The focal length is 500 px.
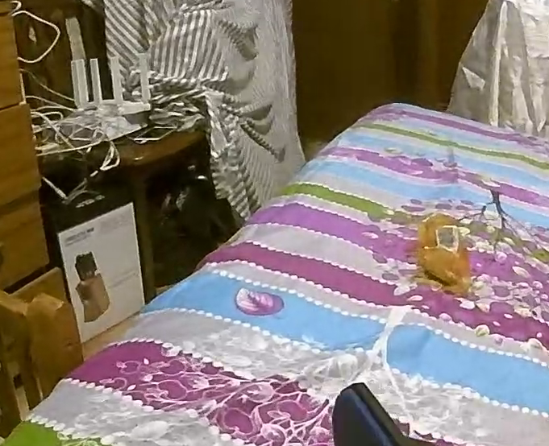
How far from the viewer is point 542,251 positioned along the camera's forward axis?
0.589 meters

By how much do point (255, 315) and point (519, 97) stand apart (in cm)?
147.0

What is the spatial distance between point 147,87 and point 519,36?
4.081 feet

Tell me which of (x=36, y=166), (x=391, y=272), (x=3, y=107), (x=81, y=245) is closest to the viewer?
(x=391, y=272)

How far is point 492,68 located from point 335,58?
47.47 inches

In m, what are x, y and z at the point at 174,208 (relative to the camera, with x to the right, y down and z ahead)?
(-0.269, -0.041, 1.318)

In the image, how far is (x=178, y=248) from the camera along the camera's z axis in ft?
4.505

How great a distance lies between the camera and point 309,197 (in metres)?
0.668

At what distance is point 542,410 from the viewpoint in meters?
0.331

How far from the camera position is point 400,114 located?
1216 millimetres

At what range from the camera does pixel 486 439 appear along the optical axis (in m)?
0.303

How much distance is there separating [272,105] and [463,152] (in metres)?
0.990

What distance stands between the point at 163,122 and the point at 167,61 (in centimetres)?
19.3

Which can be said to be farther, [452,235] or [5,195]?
[5,195]

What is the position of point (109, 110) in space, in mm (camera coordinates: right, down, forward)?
(-450, -320, 1306)

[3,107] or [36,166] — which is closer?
[3,107]

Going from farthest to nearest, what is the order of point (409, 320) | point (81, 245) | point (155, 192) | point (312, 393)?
point (155, 192) → point (81, 245) → point (409, 320) → point (312, 393)

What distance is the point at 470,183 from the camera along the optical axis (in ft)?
2.595

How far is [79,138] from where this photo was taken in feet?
3.705

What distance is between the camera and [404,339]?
1.327 feet

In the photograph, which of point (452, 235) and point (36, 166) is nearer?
point (452, 235)

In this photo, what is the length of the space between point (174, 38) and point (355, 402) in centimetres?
143.5

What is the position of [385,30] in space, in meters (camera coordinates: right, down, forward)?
(0.651, -1.024, 2.508)
